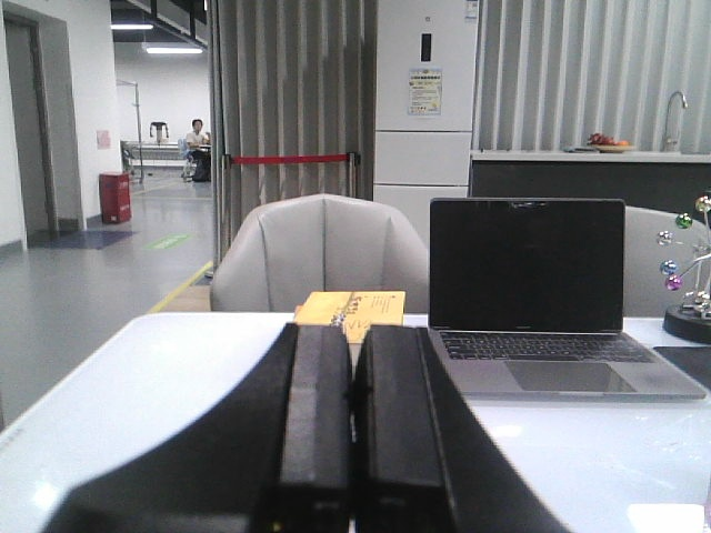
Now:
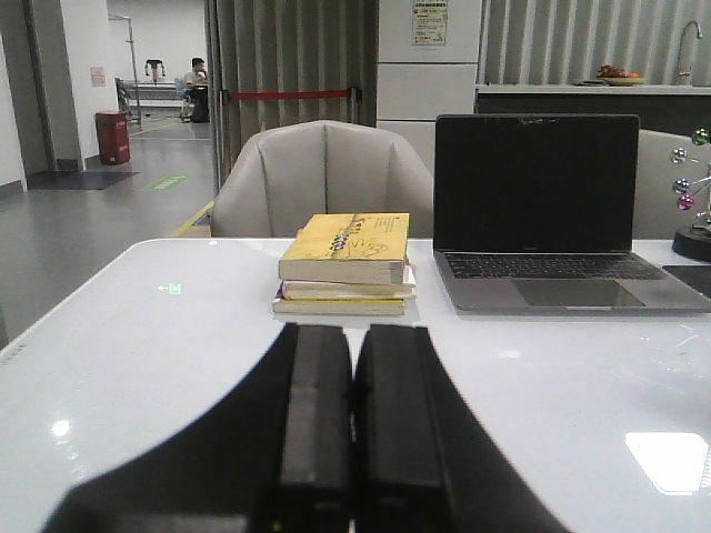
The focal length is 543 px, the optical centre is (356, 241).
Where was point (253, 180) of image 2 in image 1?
[254, 253]
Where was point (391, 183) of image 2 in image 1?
[388, 258]
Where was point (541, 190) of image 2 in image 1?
[533, 270]
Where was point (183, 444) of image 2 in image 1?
on the gripper
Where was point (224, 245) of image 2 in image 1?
[224, 321]
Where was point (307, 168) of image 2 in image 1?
[306, 240]
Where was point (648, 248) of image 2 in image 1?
[639, 326]
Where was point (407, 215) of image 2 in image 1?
[402, 294]
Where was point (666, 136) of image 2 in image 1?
[652, 213]
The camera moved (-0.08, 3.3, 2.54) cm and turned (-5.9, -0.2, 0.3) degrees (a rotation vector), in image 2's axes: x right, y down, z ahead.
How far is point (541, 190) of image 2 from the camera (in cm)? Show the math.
Match in image 1: (533, 270)
Lens distortion: small
Corrected for the turn = (533, 270) rotated by (5.9, 0.2, -0.3) degrees = (535, 213)
Parallax in y = 213 - 190 = 23 px
Pixels from centre = 213 - 241 = -28 px
Depth = (focal length * move down - pixels from centre * move ahead) / parallax = (543 * 3.3 - (-28) * 2.54) / 23 = (1791.9 - (-71.12)) / 23 = 1863.02 / 23 = 81.0 cm
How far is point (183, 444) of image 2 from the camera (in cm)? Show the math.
Match in image 1: it moves with the camera, so can't triangulate
Depth ≈ 7.4 cm
